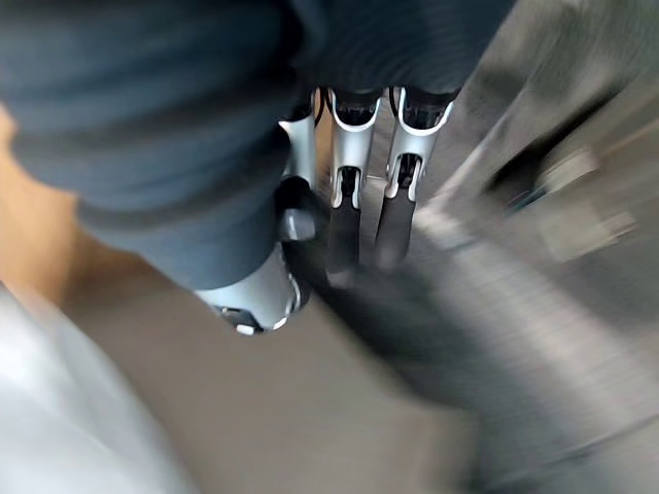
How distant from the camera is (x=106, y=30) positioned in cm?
3.8

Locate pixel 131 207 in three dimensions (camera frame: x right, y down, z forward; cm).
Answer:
(-3.8, -1.0, 6.2)

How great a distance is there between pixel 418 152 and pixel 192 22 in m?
0.086

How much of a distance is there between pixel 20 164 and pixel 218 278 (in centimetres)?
4.6

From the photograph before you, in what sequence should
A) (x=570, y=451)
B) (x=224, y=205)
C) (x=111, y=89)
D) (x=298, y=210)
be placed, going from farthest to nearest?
(x=570, y=451) → (x=298, y=210) → (x=224, y=205) → (x=111, y=89)

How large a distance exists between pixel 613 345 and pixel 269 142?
55.4 cm

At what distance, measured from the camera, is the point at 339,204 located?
0.145m

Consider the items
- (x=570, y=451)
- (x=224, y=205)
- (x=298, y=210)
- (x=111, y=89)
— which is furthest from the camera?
(x=570, y=451)

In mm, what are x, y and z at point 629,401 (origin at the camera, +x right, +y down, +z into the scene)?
(423, 196, 417)

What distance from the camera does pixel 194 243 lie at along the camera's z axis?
0.230 feet

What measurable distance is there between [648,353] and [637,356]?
0.012m

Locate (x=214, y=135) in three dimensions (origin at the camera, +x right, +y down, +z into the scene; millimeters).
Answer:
(-18, -21, 53)

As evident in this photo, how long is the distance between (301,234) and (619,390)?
1.792 ft

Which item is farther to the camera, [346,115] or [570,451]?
[570,451]

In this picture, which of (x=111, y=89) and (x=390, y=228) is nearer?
(x=111, y=89)

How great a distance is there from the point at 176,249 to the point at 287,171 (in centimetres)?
7.3

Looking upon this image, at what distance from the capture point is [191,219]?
0.064 m

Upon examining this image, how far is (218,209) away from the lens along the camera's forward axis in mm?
64

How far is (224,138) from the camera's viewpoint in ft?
0.178

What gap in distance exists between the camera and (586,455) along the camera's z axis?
445 millimetres

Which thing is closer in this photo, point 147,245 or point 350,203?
point 147,245

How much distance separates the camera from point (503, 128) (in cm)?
45.6

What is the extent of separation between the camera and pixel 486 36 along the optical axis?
64 mm
